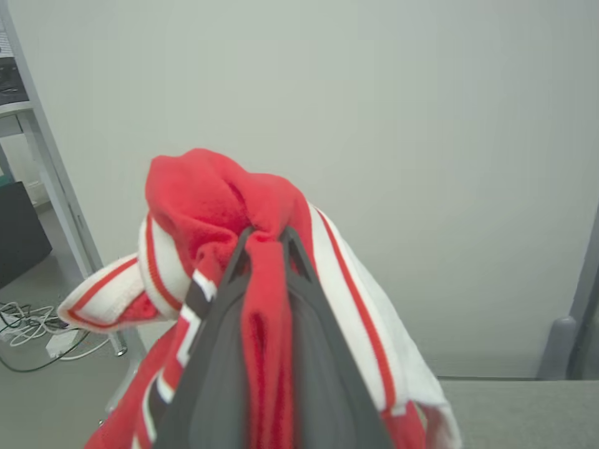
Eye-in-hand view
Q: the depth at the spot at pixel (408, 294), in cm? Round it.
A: Its depth is about 61 cm.
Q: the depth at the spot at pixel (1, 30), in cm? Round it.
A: Its depth is about 54 cm.
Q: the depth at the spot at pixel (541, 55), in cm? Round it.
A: Its depth is about 42 cm.
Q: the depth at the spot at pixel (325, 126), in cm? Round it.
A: Its depth is about 50 cm.
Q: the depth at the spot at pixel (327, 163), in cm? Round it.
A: Its depth is about 52 cm.
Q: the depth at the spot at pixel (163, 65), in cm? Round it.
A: Its depth is about 48 cm.
